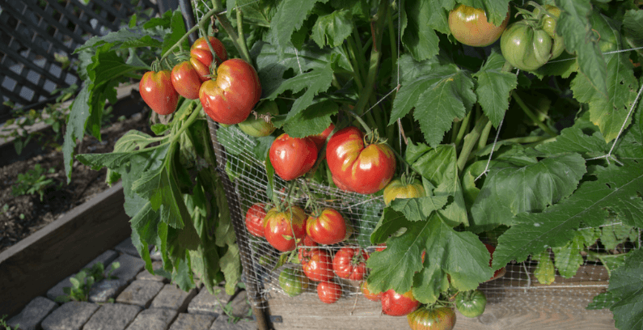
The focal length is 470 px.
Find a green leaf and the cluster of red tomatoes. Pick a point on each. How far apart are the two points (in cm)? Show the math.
Green leaf: pixel (524, 189), depth: about 63.1 cm
Cluster of red tomatoes: pixel (205, 83), depth: about 62.7 cm
Gap across the image: about 44.9 cm
Depth gap = 63.1 - 62.7 = 0.4 cm
Distance = sqrt(gap across the image^2 + depth gap^2) = sqrt(44.9^2 + 0.4^2) = 44.9 cm
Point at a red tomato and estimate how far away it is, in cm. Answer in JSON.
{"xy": [359, 162], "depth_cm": 65.3}
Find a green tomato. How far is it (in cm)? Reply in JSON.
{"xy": [526, 46], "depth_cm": 53.2}
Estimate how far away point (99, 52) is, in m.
0.742
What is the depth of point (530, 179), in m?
0.629
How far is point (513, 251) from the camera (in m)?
0.598
